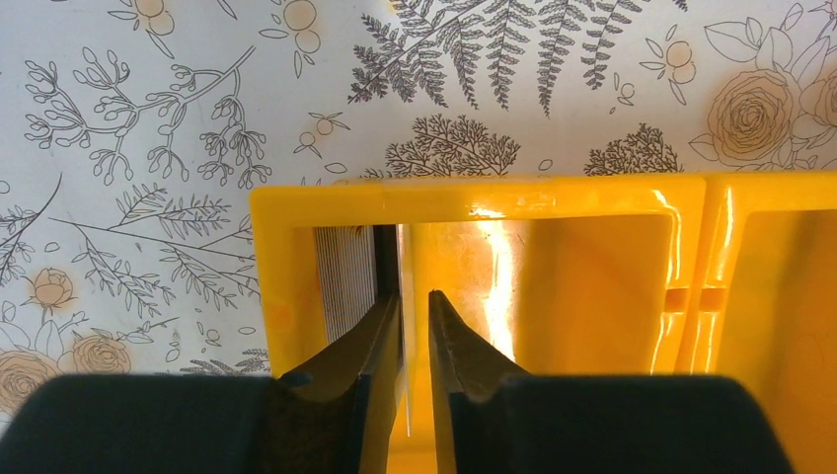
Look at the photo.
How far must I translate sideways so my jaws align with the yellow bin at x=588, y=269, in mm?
right: 68 millimetres
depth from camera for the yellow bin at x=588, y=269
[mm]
roughly 167 millimetres
